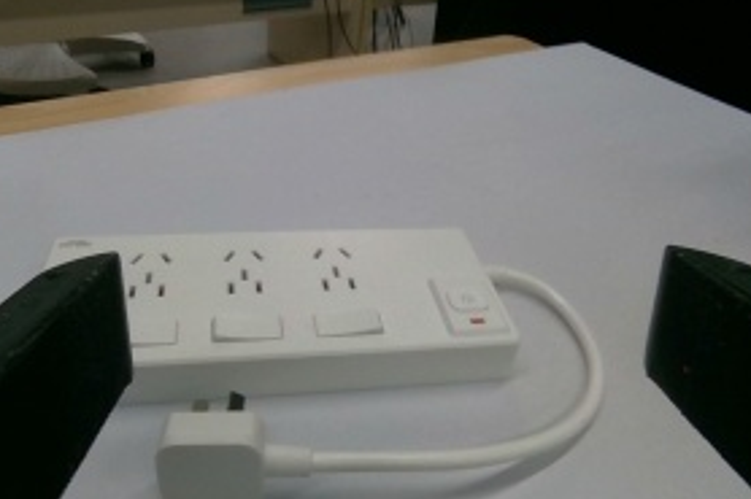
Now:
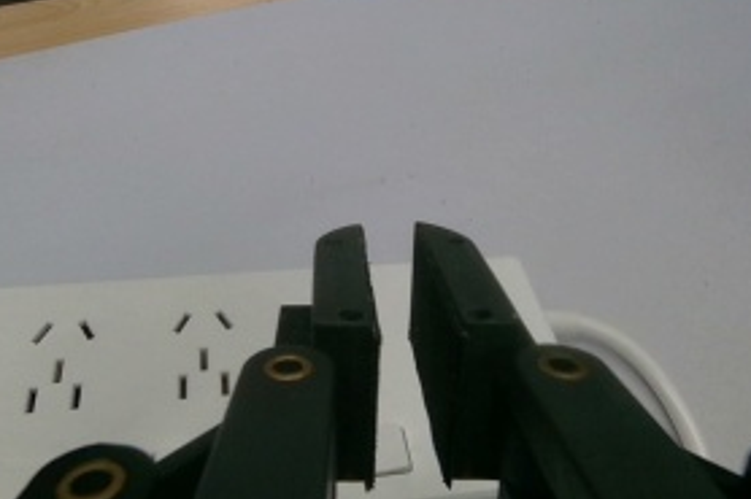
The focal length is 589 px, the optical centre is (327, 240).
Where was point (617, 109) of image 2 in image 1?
[546, 156]
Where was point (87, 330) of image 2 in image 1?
[166, 258]
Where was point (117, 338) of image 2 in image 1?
[186, 262]
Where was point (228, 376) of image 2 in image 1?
[261, 283]
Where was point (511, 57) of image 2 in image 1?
[467, 125]
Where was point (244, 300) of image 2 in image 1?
[271, 246]
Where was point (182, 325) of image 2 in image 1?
[229, 257]
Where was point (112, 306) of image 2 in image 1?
[182, 246]
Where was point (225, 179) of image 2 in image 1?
[253, 193]
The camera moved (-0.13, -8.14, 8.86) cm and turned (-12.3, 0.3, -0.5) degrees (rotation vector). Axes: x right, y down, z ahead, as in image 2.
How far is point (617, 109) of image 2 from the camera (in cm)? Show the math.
Same point in image 1: (546, 156)
Lens distortion: small
With the camera's turn undone = (546, 156) rotated by (12.3, -0.3, 0.5) degrees = (556, 23)
Shift in y = 23 − 109 = -86 px
Pixels from centre = 23 − 240 = -217 px
Depth = (focal length × move down − pixels from centre × move ahead) / shift = (589 × (-8.14) − (-217) × 8.86) / (-86) = (-4794.46 − (-1922.62)) / (-86) = -2871.84 / (-86) = 33.4 cm
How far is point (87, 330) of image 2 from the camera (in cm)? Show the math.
Same point in image 1: (166, 258)
Lens distortion: small
With the camera's turn undone = (166, 258) rotated by (12.3, -0.3, 0.5) degrees = (160, 129)
Shift in y = 129 − 330 = -201 px
Pixels from centre = 129 − 240 = -111 px
Depth = (focal length × move down − pixels from centre × move ahead) / shift = (589 × (-8.14) − (-111) × 8.86) / (-201) = (-4794.46 − (-983.46)) / (-201) = -3811 / (-201) = 19.0 cm
